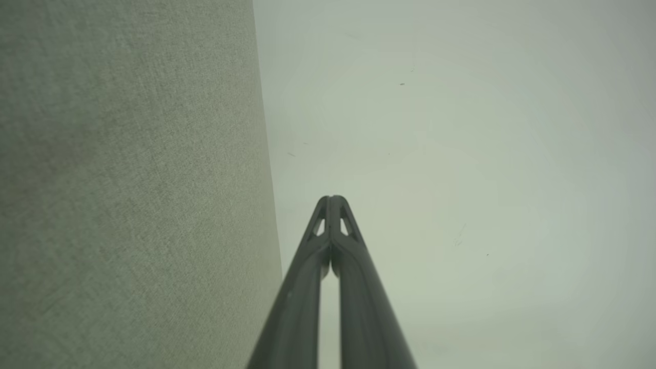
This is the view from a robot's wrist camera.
Pixel x=528, y=52 lies at roughly 37.3 cm from the camera.
Seen from the camera, pixel x=583, y=105 lies at a depth of 40.6 cm.
Straight-line distance, pixel x=583, y=105 to pixel x=554, y=60: 10.8 cm.
The camera's distance to pixel x=582, y=74 comes out to 38.9 cm.
The z-distance from the camera to pixel x=569, y=77 is 38.8 cm.
Judging by eye, pixel x=581, y=24 is 35.9 cm from the camera.
Between pixel x=582, y=74 and pixel x=528, y=52, the distance is 11.6 cm.
